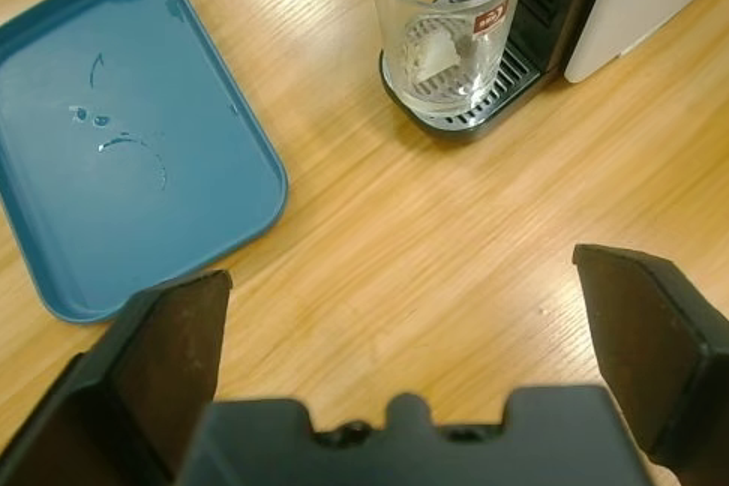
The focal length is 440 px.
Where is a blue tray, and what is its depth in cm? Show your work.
Location: (116, 132)
Endpoints: (1, 200), (229, 73)
Size in the image = sqrt((229 - 1)**2 + (200 - 73)**2) = 261 px
Actual size ~ 17.1 cm
Depth = focal length * actual size / size in the image = 440 * 17.1 / 261 = 28.8 cm
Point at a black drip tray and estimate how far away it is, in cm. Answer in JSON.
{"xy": [483, 117], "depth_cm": 26.5}
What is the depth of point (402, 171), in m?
0.287
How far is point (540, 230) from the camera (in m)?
0.276
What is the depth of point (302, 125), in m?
0.297
